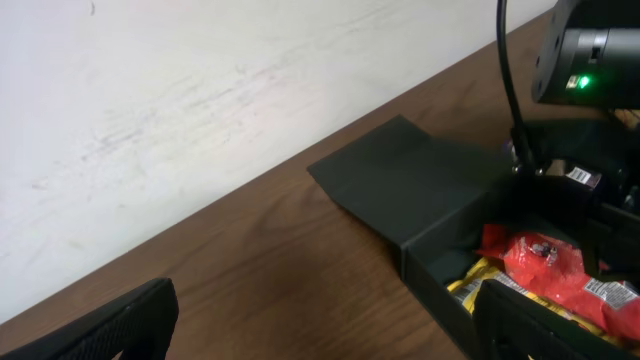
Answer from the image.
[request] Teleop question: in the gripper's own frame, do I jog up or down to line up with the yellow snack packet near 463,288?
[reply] down
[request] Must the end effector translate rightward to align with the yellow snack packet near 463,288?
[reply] yes
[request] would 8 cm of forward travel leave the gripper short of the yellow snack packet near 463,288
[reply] yes
